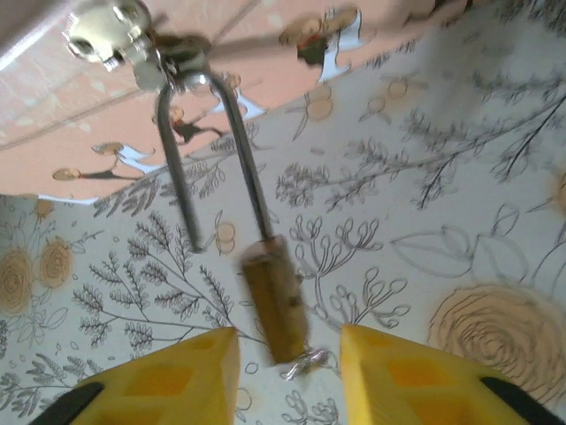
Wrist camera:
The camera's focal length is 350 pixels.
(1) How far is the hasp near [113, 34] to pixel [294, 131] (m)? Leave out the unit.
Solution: 0.08
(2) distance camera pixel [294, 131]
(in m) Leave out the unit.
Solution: 0.14
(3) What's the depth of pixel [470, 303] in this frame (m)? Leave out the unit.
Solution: 0.11
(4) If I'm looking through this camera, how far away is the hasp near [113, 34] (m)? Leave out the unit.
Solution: 0.08
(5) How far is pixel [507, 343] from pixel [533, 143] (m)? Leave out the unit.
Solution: 0.06
